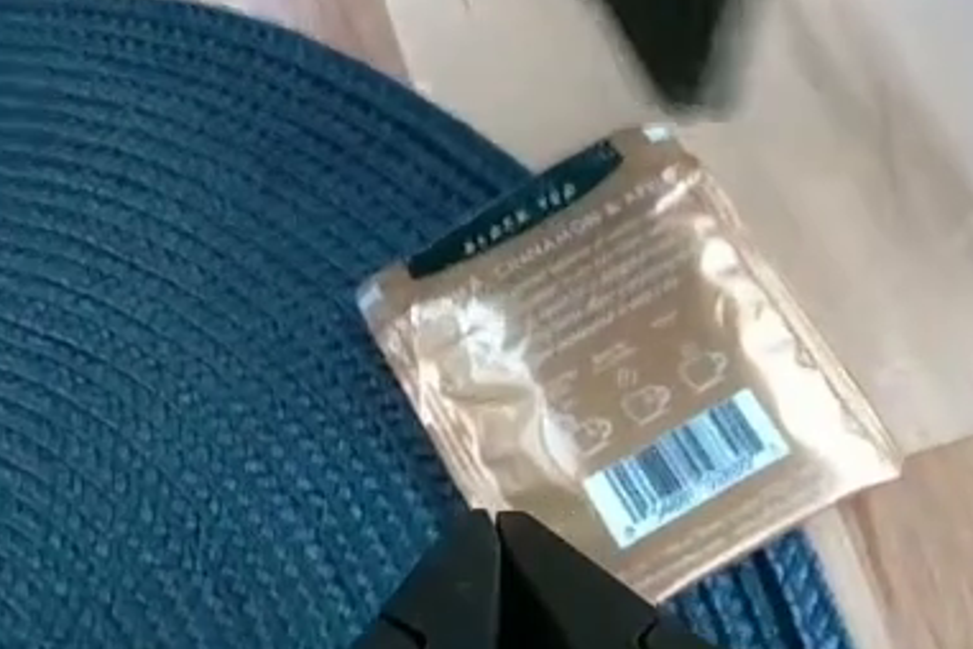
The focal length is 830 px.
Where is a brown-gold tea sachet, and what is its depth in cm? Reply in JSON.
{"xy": [647, 412], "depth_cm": 13.9}
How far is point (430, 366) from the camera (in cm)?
14.6
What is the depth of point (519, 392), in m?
0.143
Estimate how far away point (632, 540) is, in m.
0.134
